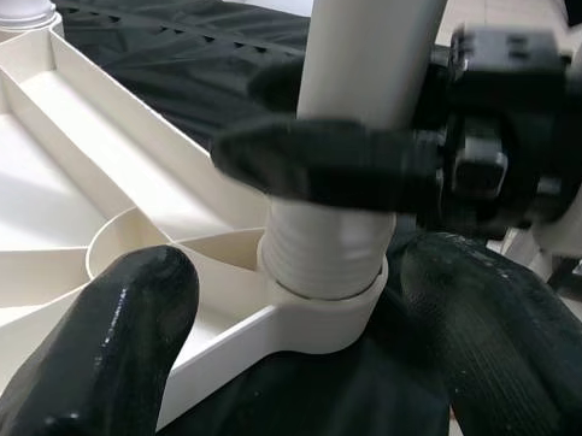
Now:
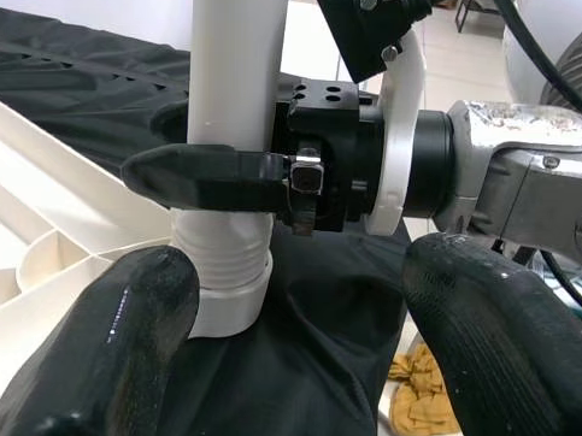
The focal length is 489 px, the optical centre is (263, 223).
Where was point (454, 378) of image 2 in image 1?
on the gripper
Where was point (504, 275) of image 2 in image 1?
on the gripper
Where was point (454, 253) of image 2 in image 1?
on the gripper
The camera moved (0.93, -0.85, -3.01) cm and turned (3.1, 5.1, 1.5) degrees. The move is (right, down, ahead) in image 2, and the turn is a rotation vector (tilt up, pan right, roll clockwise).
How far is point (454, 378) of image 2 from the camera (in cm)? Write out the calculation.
In image 1: it moves with the camera, so can't triangulate
Depth ≈ 7.9 cm
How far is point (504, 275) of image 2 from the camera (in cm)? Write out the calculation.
In image 1: it moves with the camera, so can't triangulate
Depth ≈ 7.3 cm
